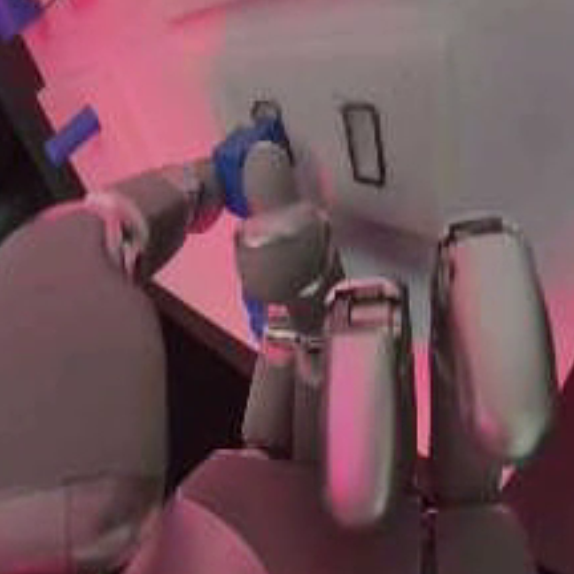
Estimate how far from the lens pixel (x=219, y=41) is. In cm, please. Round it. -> Roughly 12 cm.
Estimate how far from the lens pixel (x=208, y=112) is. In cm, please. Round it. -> Roughly 15 cm.
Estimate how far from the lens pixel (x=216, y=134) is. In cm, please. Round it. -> Roughly 15 cm.
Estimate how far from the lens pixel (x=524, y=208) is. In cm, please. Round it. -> Roughly 9 cm.
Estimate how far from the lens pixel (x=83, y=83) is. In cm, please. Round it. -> Roughly 20 cm.
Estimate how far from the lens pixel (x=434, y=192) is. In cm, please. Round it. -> Roughly 10 cm.
